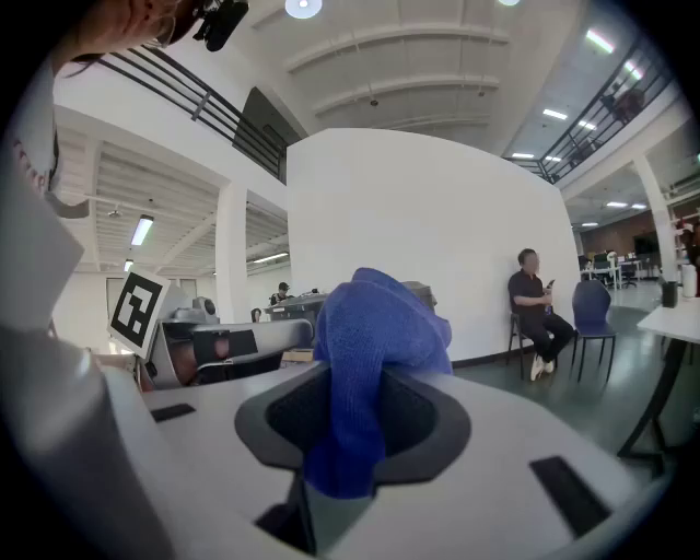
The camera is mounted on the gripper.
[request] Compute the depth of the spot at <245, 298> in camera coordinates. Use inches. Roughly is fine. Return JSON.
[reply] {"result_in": 57}
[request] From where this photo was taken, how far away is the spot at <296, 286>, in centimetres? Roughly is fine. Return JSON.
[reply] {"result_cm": 208}
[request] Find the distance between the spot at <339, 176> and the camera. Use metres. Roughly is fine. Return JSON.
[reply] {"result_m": 1.97}
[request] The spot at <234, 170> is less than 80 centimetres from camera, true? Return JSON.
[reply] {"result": false}
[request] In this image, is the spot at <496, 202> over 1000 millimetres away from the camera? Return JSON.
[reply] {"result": true}
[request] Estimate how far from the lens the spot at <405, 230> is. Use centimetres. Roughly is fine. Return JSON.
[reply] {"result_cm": 175}
